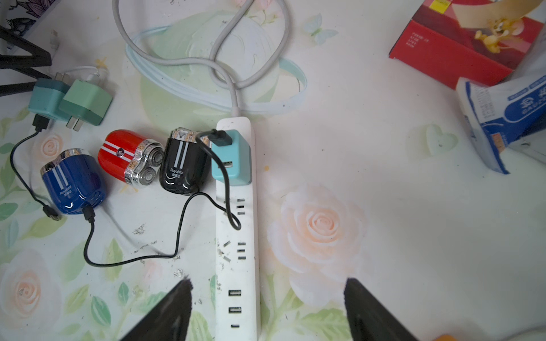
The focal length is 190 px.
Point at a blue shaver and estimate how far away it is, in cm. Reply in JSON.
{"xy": [71, 175], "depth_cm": 22.2}
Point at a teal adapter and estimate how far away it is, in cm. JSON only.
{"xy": [50, 90], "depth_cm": 25.5}
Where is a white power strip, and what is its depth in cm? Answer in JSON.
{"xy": [237, 272], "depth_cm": 19.0}
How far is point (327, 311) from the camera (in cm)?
19.8
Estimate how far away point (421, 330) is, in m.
0.186
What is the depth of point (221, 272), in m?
0.192
